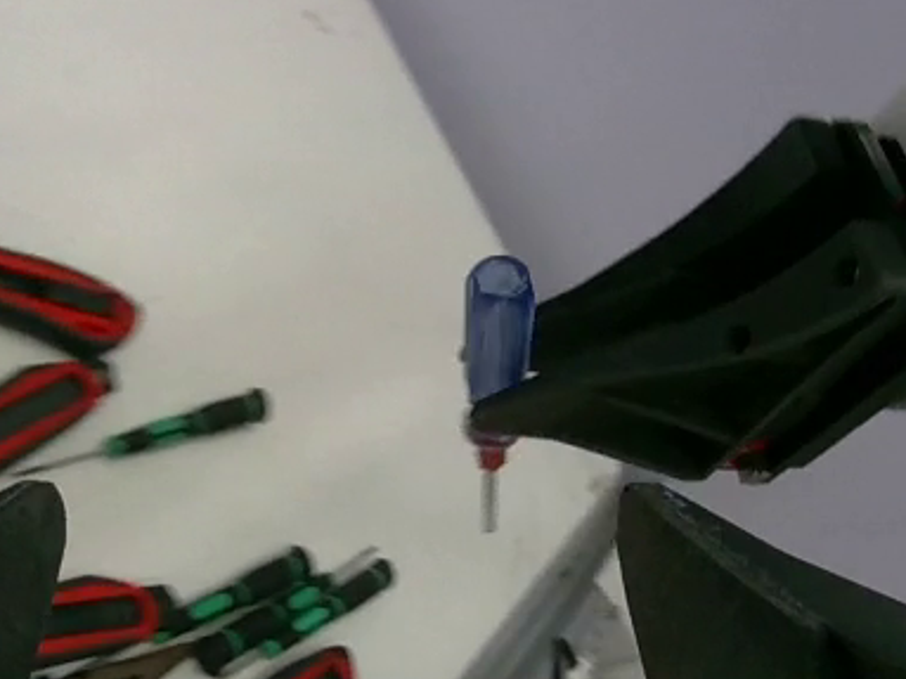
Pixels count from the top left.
Input: What distance is the screwdriver @ <233, 412> from the robot's fingertips?
Output: 327 millimeters
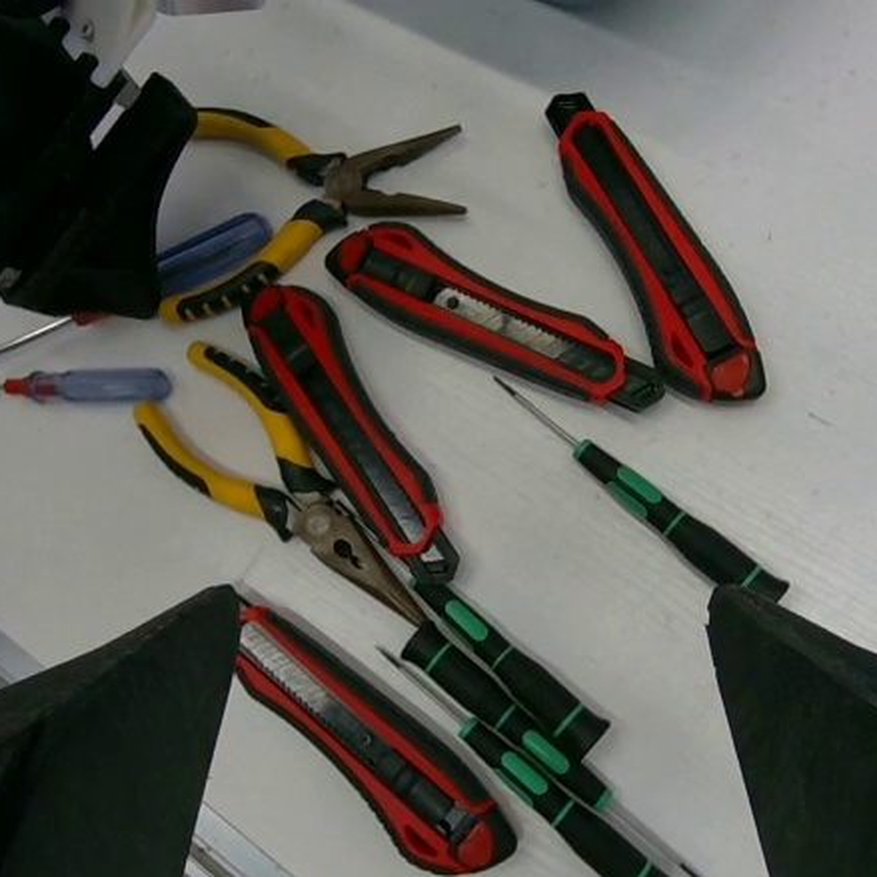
Input: What distance is the red-and-black utility knife @ <706, 354> from the robot's fingertips?
Output: 198 millimeters
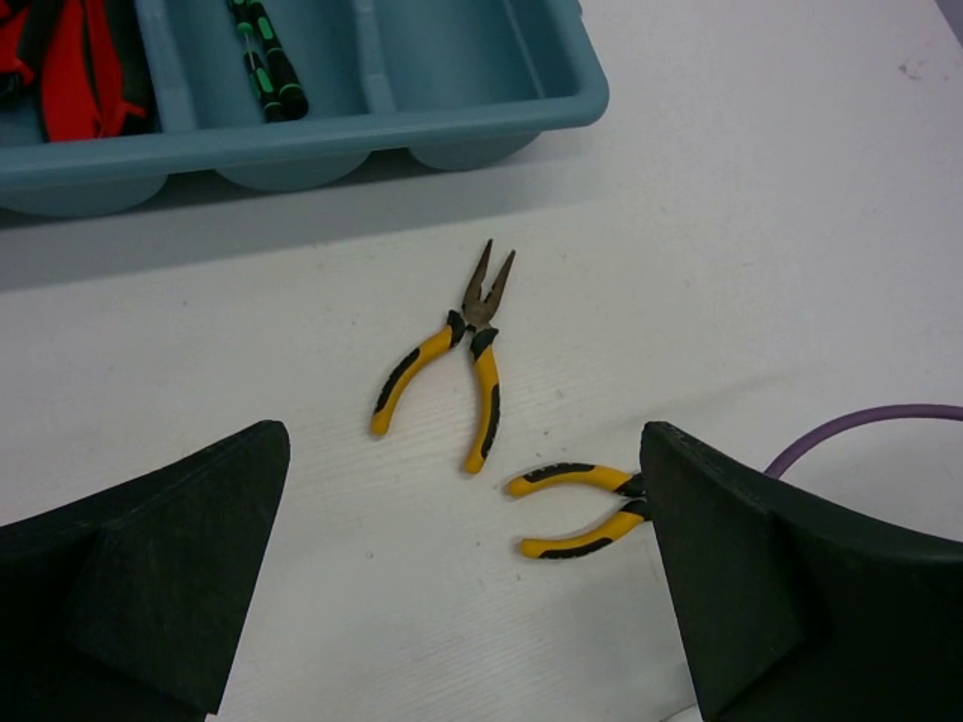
Input: What distance is the tray @ <453, 81> from the robot's fingertips?
Output: 366 millimeters
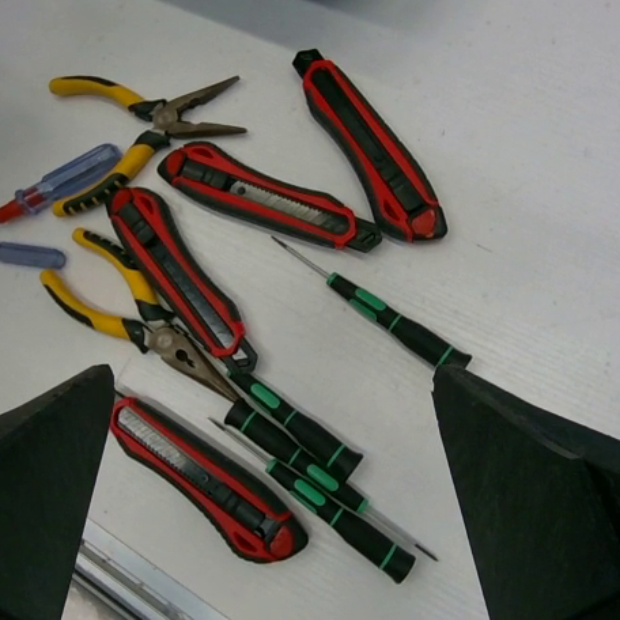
Input: What distance is the red-and-black utility knife @ <408, 212> from the robot's fingertips?
Output: 206 millimeters
